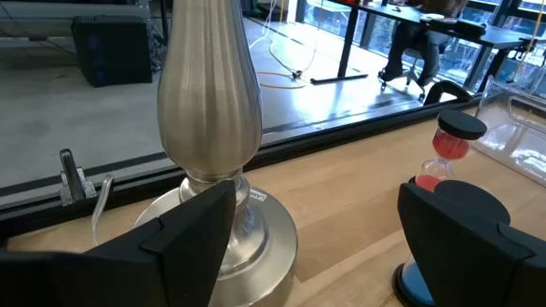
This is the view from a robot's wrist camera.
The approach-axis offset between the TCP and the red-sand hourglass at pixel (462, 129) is 179 millimetres.
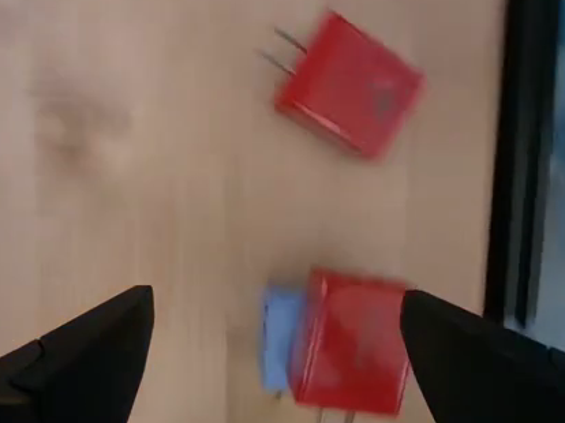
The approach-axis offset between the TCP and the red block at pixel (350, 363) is 57 millimetres.
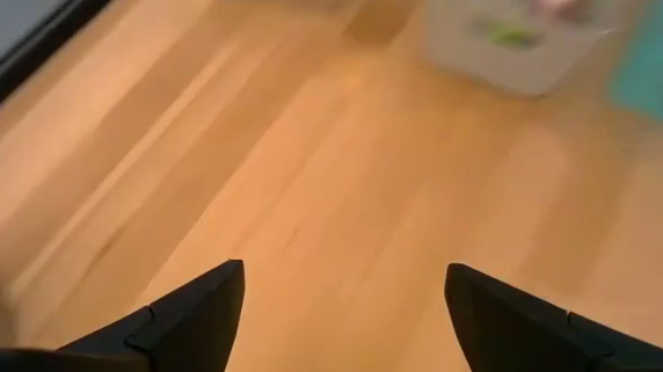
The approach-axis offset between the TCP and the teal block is 231 millimetres.
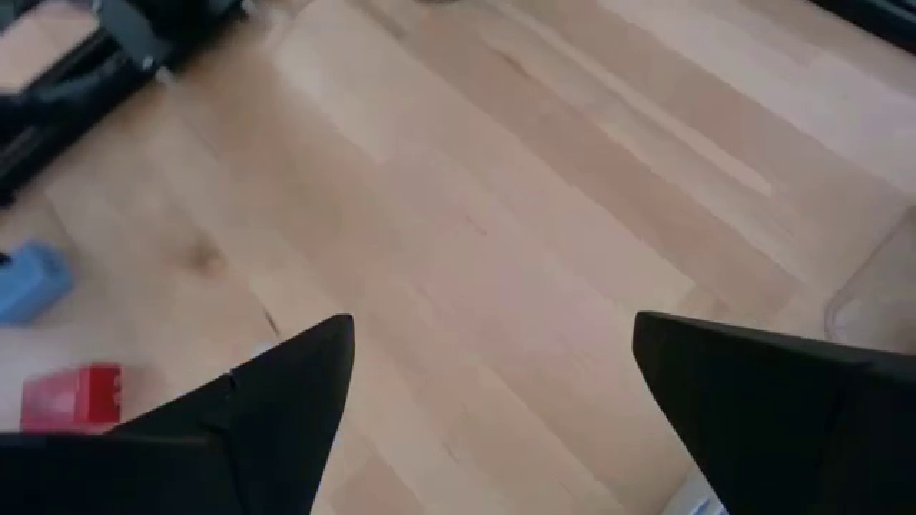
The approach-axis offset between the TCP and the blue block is 247 millimetres.
